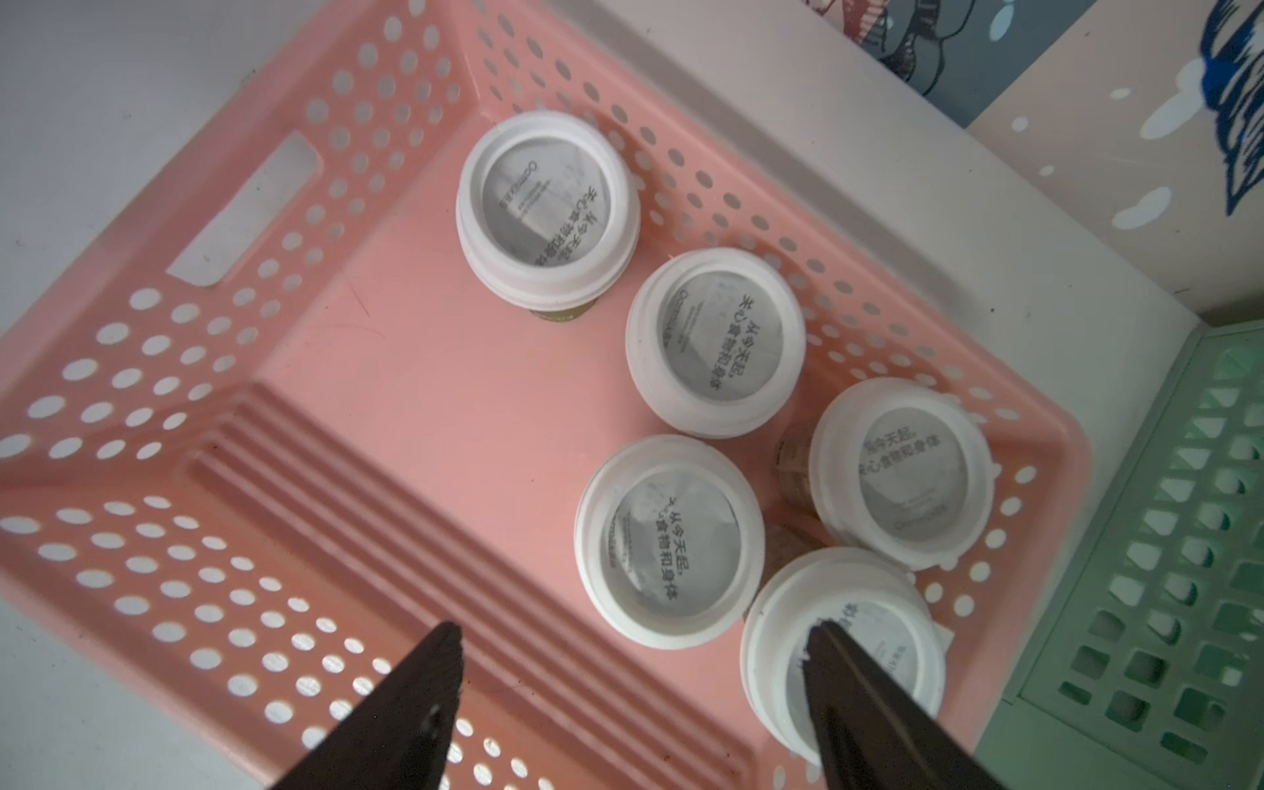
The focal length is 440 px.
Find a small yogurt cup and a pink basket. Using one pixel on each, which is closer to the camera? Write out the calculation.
Small yogurt cup: at (546, 193), depth: about 17.0 cm
Pink basket: at (305, 451), depth: about 21.8 cm
Depths: 17.0 < 21.8
Closer to the camera: small yogurt cup
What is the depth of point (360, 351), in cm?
22.6
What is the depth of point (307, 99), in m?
0.160
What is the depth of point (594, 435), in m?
0.236
